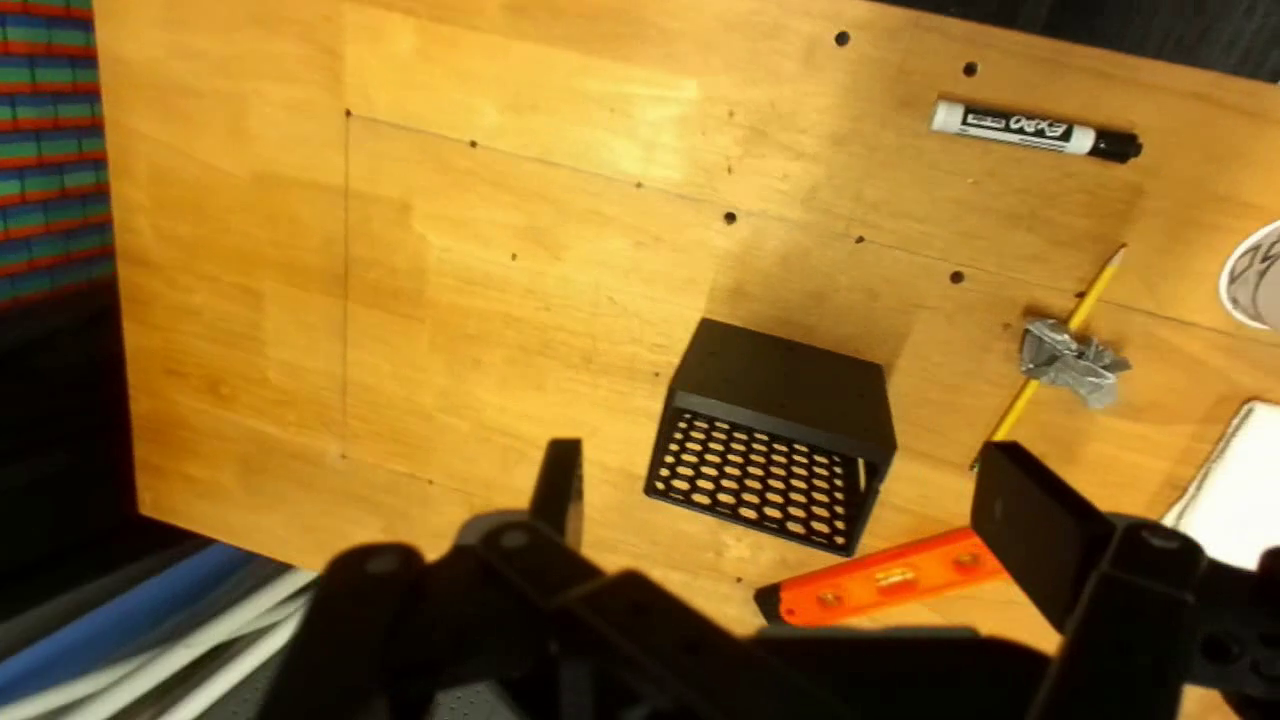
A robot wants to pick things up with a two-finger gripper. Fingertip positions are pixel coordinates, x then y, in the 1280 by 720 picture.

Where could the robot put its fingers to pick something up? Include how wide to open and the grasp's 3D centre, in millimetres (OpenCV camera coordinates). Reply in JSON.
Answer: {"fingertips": [[1020, 162], [1043, 99]], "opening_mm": 38, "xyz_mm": [240, -144, 452]}

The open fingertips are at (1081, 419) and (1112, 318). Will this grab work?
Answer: Yes

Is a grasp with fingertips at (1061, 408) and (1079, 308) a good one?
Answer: Yes

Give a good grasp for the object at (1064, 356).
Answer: [[1056, 413], [1082, 299]]

